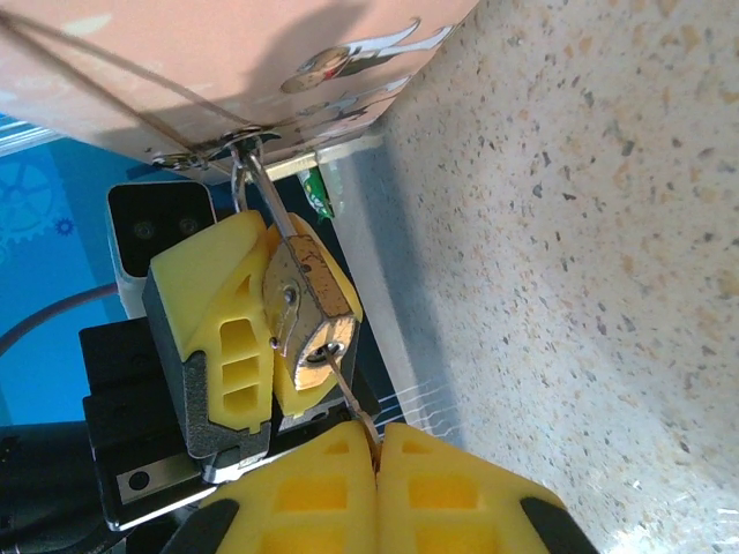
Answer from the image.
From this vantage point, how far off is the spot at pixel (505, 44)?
Around 9.8 cm.
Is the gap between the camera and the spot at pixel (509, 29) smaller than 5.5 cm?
No.
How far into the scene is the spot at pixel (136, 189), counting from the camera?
Around 18.7 cm.
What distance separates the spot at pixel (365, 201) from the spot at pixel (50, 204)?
Around 69.0 cm.
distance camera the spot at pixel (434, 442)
Around 8.2 cm.
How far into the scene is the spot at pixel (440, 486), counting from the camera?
Around 7.2 cm.
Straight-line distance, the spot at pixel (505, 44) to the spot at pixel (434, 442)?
Around 8.5 cm.
